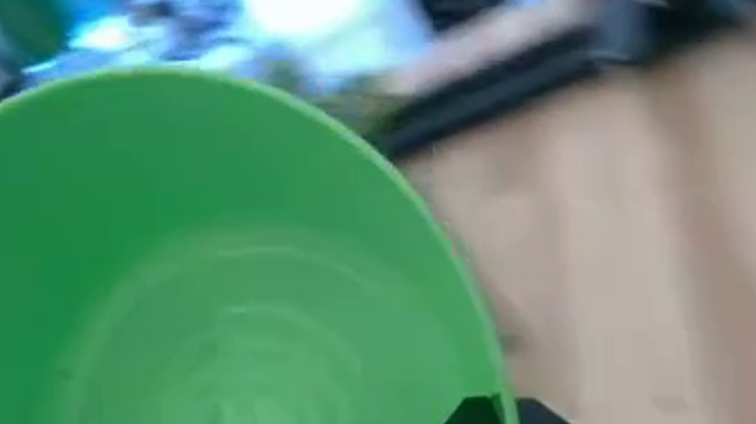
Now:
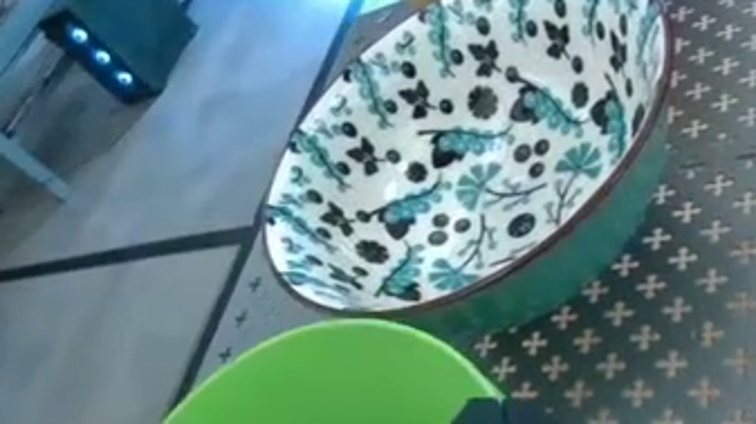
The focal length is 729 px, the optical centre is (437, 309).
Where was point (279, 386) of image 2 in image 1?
out of view
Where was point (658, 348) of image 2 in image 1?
out of view
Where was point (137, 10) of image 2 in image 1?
hidden
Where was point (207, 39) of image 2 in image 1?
hidden
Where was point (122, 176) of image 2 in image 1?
out of view
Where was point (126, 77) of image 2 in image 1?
out of view
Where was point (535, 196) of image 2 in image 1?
out of view
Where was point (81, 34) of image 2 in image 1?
out of view
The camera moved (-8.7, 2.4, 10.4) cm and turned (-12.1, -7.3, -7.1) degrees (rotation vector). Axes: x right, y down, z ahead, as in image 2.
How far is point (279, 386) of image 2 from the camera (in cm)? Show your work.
Match in image 1: out of view, so can't triangulate
Depth by eye ≈ 17.3 cm
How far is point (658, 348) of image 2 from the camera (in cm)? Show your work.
Match in image 1: out of view, so can't triangulate
Depth by eye ≈ 18.4 cm
